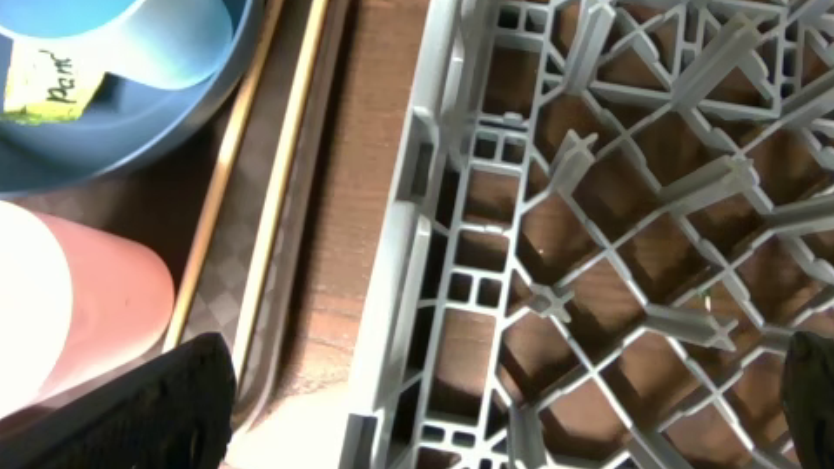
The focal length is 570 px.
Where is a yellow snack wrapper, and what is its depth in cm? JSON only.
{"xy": [54, 79], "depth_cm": 27.6}
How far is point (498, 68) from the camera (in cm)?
28.9
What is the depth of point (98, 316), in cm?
20.3
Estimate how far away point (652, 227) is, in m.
0.275
